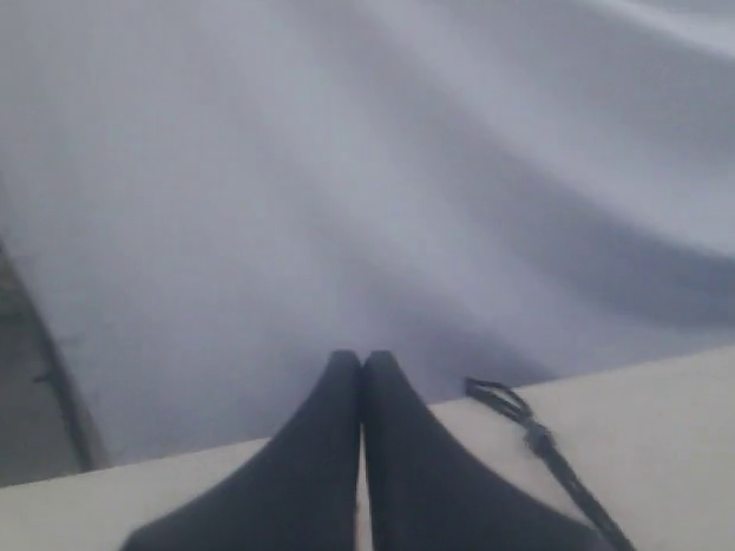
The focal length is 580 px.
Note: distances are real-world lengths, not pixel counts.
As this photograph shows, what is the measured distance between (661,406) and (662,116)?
0.20 meters

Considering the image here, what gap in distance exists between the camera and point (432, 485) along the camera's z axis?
0.07 meters

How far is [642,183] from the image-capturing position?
38.0 centimetres

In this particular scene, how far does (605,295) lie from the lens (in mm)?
359

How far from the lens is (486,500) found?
0.215 feet

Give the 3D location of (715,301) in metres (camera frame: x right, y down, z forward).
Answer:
(0.199, 0.015, 0.336)

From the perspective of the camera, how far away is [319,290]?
1.420ft

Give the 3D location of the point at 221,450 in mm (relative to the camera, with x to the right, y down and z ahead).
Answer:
(-105, 125, 425)

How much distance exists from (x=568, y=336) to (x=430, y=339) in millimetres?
88

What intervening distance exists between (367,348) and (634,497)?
7.16 inches

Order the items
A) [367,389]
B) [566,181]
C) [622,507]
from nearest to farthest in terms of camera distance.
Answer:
[367,389] < [622,507] < [566,181]

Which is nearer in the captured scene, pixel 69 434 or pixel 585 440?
pixel 585 440

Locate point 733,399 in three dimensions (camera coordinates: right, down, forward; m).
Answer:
(0.191, 0.065, 0.311)

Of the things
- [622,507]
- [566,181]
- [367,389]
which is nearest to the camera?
[367,389]

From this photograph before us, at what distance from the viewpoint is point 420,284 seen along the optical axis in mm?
415

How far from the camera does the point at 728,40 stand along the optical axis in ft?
1.30

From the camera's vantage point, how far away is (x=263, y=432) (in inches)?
16.39

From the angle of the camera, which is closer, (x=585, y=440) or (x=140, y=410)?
(x=585, y=440)

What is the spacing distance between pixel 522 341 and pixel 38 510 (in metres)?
0.40

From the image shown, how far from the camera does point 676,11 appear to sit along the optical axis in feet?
1.38

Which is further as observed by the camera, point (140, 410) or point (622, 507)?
point (140, 410)

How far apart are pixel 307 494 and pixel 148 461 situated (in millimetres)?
428
